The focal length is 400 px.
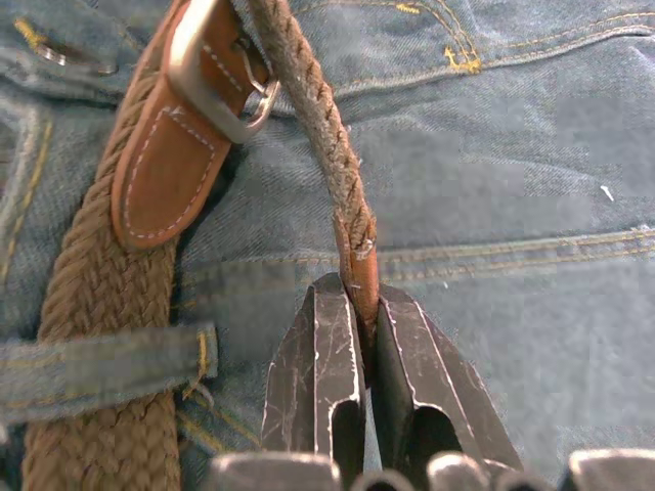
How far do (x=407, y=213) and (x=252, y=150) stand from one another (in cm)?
5.7

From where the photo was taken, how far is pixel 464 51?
0.534 feet

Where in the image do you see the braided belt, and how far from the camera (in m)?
(93, 287), 0.083 m

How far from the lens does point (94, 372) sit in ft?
0.267

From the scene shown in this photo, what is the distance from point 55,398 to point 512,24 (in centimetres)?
20.6

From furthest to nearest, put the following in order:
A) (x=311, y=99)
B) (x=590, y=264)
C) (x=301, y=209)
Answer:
(x=590, y=264)
(x=301, y=209)
(x=311, y=99)

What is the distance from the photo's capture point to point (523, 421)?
5.21 inches

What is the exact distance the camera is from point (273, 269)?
0.398 ft

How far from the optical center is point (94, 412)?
0.264ft

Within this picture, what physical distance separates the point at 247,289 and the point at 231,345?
16 millimetres

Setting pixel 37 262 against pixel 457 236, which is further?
pixel 457 236

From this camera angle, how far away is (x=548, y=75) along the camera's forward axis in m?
0.171

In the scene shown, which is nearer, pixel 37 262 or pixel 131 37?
pixel 37 262

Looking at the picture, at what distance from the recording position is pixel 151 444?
92 mm

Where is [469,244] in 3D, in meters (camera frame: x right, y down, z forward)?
(0.051, 0.001, 0.144)

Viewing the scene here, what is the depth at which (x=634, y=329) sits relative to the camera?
0.153 metres

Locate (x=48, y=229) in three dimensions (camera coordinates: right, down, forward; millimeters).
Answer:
(-65, -3, 93)

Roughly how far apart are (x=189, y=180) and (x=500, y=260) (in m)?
0.110
